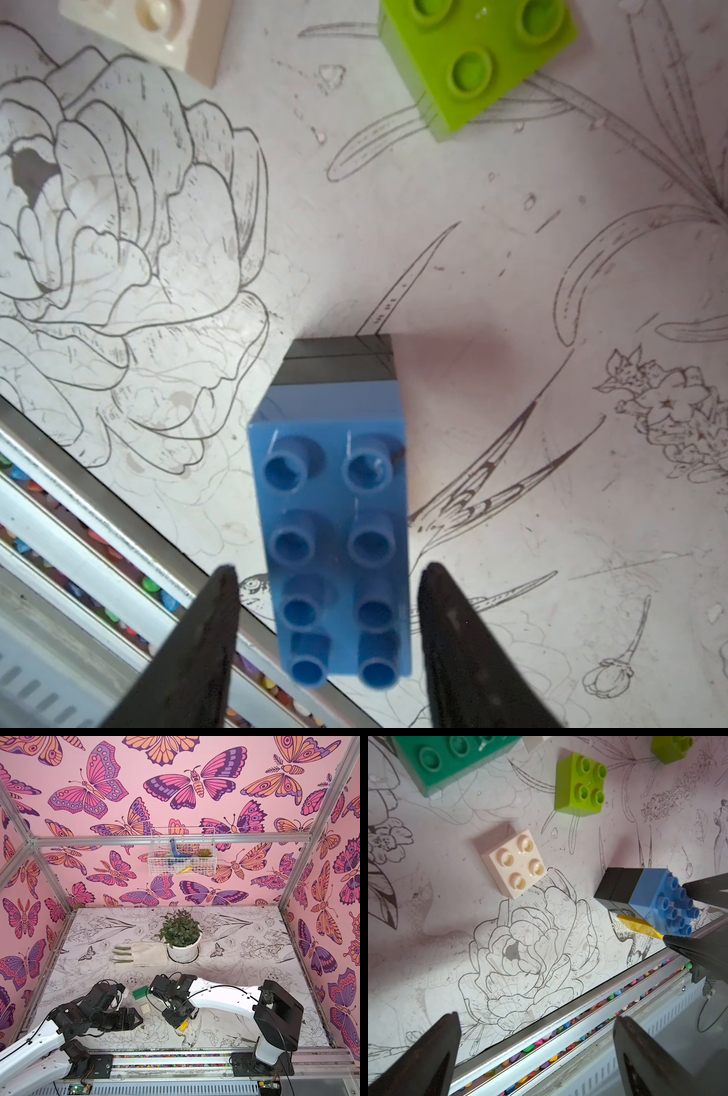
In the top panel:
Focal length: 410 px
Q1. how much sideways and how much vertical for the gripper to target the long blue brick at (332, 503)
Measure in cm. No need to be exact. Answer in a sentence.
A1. The offset is 0 centimetres right and 3 centimetres up.

